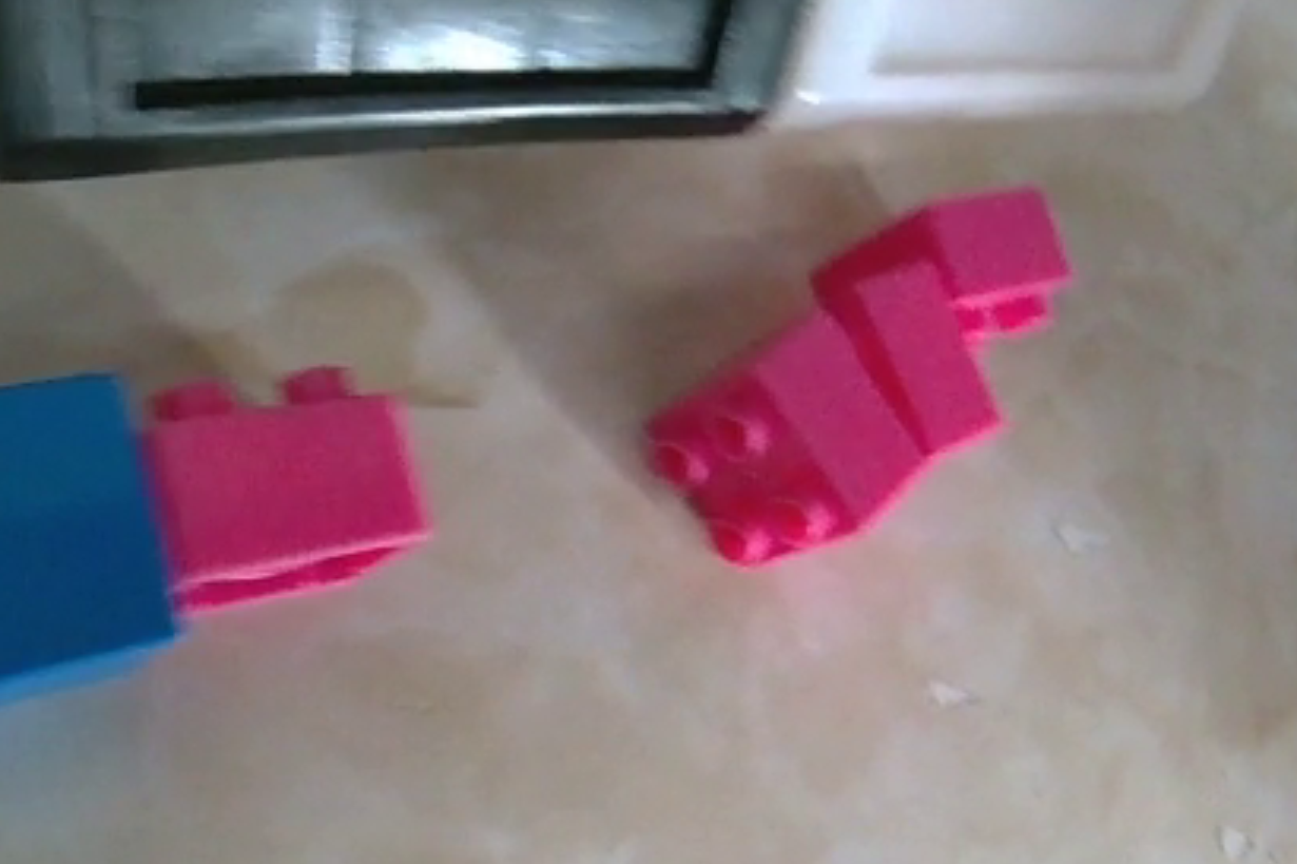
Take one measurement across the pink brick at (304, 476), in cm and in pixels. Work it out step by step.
Real size ≈ 3.1 cm
Edges: (155, 507), (409, 455)
Size in pixels = √((409 − 155)² + (507 − 455)²) = 259 px
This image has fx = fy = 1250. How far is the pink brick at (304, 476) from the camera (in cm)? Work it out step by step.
Depth = focal length × real size ÷ size in pixels = 1250 × 3.1 ÷ 259 = 15.0 cm
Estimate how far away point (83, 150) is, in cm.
14.6
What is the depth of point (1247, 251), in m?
0.31
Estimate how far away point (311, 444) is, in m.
0.15
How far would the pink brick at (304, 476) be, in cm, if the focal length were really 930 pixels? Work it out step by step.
Depth = focal length × real size ÷ size in pixels = 930 × 3.1 ÷ 259 = 11.1 cm
